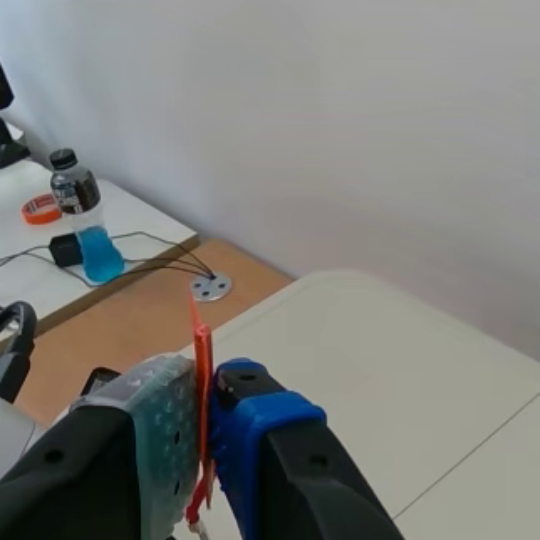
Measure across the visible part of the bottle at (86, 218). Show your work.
Real span ≈ 22.3 cm
Edge pixels: (60, 151), (111, 279)
Span in pixels = √((111 - 60)² + (279 - 151)²) = 138 px
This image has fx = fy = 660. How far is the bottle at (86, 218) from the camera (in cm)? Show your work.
Distance = focal length · real span / span in pixels = 660 · 22.3 / 138 = 106.7 cm
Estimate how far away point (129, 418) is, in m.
0.102
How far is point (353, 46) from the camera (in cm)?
71.1
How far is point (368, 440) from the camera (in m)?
0.521
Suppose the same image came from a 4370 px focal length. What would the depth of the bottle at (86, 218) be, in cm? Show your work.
Distance = focal length · real span / span in pixels = 4370 · 22.3 / 138 = 706.2 cm
